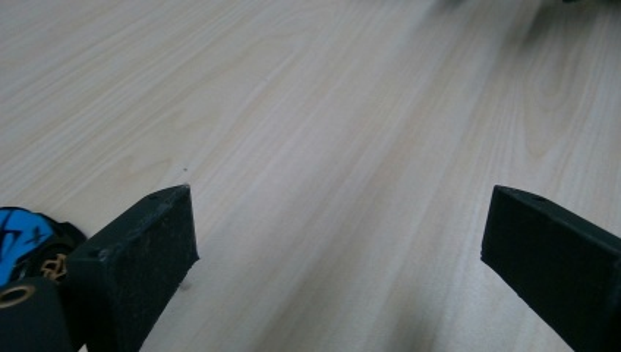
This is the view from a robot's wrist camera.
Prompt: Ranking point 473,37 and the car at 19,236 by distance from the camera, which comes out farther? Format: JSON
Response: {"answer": "point 473,37"}

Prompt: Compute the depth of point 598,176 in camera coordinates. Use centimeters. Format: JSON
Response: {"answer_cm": 15.2}

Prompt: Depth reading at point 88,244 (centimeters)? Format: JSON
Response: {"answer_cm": 6.1}

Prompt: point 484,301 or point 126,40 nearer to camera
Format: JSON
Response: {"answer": "point 484,301"}

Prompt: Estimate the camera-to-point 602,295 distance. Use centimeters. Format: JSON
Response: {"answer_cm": 6.0}

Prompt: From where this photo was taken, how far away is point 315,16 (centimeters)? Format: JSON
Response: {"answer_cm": 24.4}

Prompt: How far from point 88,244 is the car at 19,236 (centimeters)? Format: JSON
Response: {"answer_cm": 10.7}

